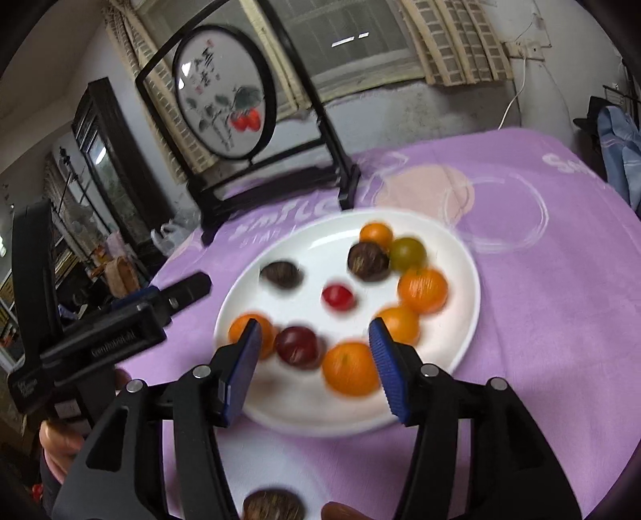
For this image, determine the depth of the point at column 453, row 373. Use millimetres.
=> Depth: 146 millimetres.
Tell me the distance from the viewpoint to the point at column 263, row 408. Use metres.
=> Looks like 0.161 metres.
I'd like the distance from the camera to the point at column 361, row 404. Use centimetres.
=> I'd estimate 15.1 centimetres.
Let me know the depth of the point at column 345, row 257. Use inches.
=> Somewhere near 11.3 inches.
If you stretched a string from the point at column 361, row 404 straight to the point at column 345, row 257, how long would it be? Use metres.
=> Somewhere around 0.171 metres.
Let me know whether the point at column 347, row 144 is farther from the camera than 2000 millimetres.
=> No.
